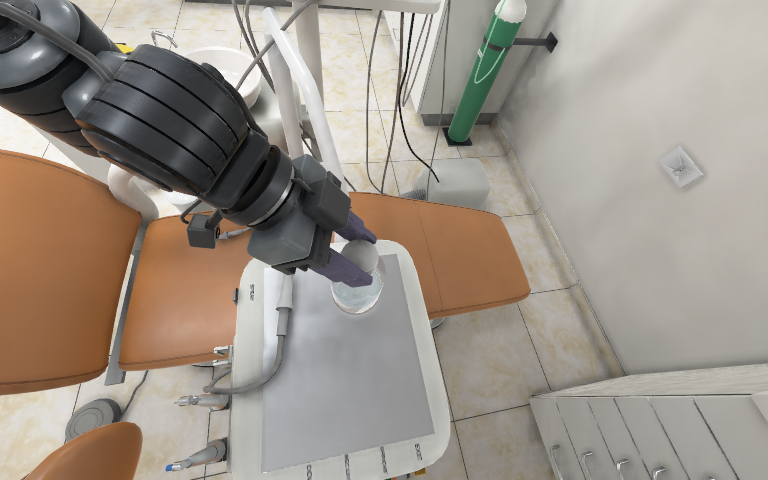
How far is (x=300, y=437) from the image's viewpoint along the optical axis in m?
0.39

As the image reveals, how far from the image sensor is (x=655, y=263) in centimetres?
112.5

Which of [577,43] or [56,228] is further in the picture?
[577,43]

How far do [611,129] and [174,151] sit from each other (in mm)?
1578

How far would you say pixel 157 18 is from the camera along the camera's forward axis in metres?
2.22

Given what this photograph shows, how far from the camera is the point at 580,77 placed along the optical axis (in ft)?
4.47

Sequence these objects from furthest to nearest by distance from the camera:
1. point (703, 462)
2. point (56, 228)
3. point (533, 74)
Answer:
point (533, 74), point (56, 228), point (703, 462)

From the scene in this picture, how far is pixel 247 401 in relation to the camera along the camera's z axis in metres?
0.41

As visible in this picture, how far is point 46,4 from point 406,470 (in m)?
0.54

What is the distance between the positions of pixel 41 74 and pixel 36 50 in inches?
0.46

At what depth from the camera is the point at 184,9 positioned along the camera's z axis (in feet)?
7.60

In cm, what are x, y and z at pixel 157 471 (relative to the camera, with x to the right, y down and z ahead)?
(-77.8, 79.5, 101.4)

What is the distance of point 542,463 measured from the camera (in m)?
1.16

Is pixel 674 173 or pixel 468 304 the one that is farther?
pixel 674 173

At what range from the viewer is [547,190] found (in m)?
1.63

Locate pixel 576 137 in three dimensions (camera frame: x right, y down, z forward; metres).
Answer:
(0.923, -0.491, 1.415)

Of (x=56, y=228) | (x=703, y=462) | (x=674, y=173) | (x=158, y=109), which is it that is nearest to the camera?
(x=158, y=109)

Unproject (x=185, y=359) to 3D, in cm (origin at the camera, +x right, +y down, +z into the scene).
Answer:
(-52.1, 31.4, 77.6)

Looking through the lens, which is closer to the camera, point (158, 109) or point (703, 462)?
point (158, 109)

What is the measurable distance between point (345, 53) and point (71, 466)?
8.489 ft

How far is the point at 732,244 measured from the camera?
0.91m

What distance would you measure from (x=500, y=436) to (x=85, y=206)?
1.59 metres

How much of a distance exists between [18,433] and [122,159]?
1577 mm
